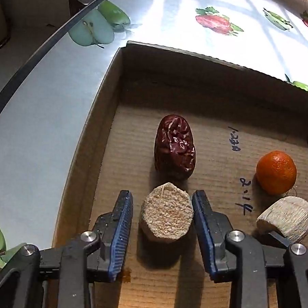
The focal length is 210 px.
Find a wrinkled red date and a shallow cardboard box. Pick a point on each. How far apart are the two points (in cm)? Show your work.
Wrinkled red date: pixel (174, 146), depth ≈ 11.9 cm
Shallow cardboard box: pixel (99, 102), depth ≈ 12.1 cm
Difference across the image ≈ 5.2 cm
Depth difference = 12.1 - 11.9 = 0.2 cm
Total distance = √(difference across the image² + depth difference²) = √(5.2² + 0.2²) = 5.2 cm
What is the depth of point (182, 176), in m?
0.120
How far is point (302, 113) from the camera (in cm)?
17.6
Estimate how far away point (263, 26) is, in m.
0.288
